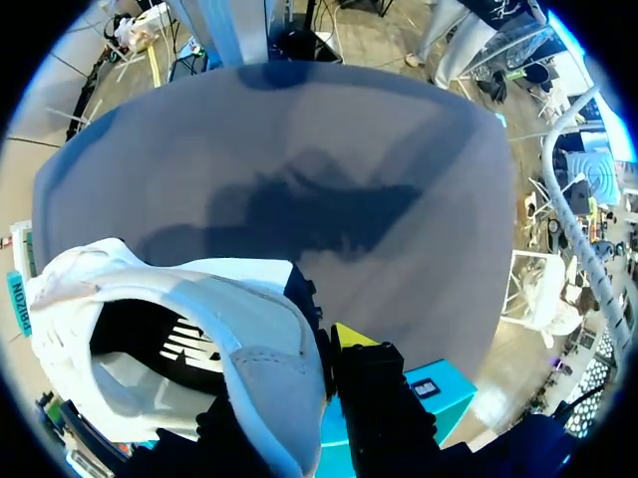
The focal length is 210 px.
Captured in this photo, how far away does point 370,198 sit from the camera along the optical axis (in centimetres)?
32.4

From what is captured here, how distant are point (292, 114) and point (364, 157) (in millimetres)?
137

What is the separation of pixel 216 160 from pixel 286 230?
15.9 centimetres

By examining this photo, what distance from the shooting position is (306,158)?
30.4 centimetres

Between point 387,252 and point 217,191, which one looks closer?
point 217,191

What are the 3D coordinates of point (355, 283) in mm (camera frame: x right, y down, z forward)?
(63, 65, 339)

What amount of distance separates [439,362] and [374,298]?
0.28 meters

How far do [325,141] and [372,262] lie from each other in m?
0.21

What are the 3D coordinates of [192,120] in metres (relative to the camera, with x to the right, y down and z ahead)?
(-0.212, -0.210, 0.268)

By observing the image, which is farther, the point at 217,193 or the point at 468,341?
the point at 468,341

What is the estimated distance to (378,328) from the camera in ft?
1.17

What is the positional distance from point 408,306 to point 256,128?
0.41m

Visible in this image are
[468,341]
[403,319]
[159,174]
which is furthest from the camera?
[468,341]

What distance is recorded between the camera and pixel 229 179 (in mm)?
293

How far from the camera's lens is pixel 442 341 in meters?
0.39

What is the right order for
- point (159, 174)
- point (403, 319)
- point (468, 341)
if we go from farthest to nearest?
point (468, 341), point (403, 319), point (159, 174)

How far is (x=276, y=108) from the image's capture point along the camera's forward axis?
285mm

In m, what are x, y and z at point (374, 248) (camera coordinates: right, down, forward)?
(0.093, 0.008, 0.336)

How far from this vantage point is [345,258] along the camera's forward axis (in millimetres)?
331

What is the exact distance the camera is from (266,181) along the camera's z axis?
0.987 ft

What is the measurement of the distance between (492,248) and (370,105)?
1.391ft

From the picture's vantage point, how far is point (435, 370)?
0.37 metres
